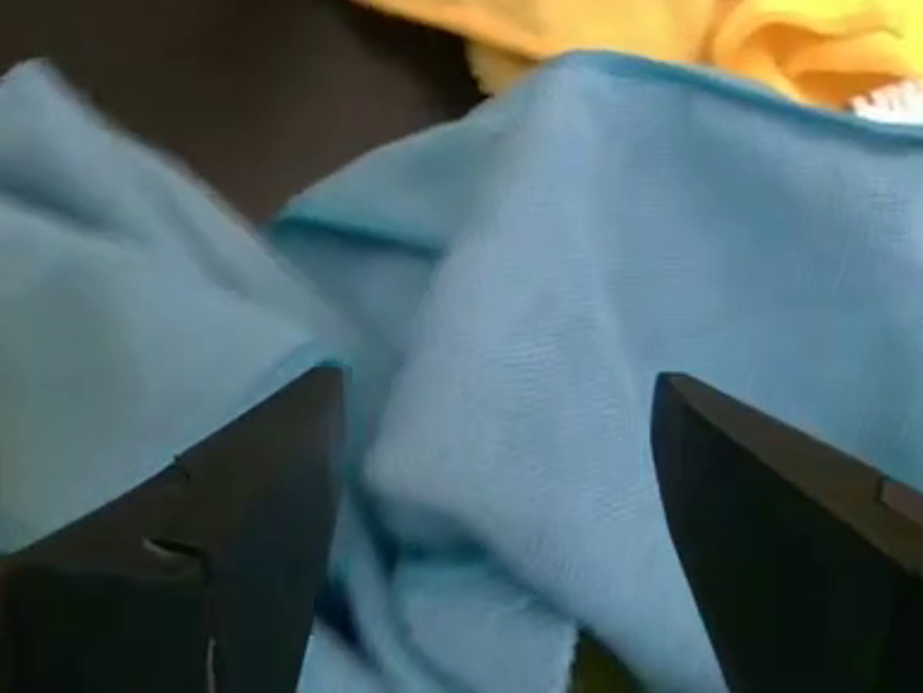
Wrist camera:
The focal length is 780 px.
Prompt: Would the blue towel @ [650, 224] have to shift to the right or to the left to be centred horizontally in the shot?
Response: left

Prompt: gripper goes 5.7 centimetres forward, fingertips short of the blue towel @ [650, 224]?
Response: yes

